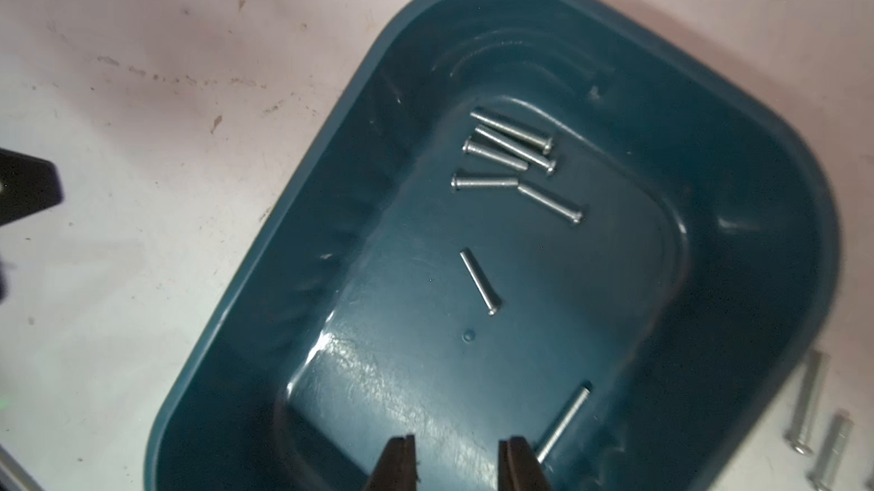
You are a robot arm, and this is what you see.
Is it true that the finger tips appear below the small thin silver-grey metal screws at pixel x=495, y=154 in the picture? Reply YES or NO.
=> YES.
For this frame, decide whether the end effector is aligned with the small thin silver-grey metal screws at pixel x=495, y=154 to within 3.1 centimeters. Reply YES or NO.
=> NO.
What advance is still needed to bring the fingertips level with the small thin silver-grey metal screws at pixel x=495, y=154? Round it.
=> Around 12 centimeters to go.
